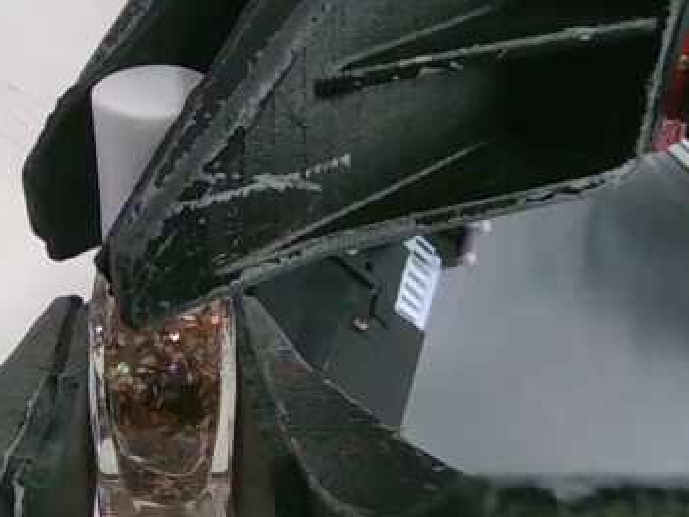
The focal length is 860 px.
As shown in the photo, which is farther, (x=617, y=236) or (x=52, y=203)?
(x=617, y=236)

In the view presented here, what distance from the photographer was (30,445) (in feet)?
0.266

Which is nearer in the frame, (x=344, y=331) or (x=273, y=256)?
(x=273, y=256)

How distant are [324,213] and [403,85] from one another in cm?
2.0

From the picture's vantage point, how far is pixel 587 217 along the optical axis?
0.797 meters

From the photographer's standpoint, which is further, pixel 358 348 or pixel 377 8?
pixel 358 348

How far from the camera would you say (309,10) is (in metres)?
0.096

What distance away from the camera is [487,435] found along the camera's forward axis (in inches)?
24.48

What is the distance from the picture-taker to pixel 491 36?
0.115 meters

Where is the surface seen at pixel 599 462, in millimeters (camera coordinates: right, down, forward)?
(185, 151, 691)

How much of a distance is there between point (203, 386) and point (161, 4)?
5.2 centimetres

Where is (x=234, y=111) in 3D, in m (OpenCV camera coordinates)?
(-0.013, -0.017, 0.097)

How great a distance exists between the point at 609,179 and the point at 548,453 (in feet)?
1.815

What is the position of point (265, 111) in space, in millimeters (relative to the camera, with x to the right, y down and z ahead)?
(-10, -18, 102)

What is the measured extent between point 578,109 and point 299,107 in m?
0.049

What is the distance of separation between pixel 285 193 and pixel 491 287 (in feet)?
1.898

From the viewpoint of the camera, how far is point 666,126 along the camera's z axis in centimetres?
14.5

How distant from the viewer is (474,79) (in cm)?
12.5

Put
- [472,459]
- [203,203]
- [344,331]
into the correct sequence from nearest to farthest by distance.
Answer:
[203,203] → [344,331] → [472,459]

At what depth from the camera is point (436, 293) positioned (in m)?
0.634

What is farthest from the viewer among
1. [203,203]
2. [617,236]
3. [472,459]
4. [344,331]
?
[617,236]

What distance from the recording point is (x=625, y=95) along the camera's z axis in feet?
0.423

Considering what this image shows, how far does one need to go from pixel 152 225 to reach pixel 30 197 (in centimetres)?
2.2
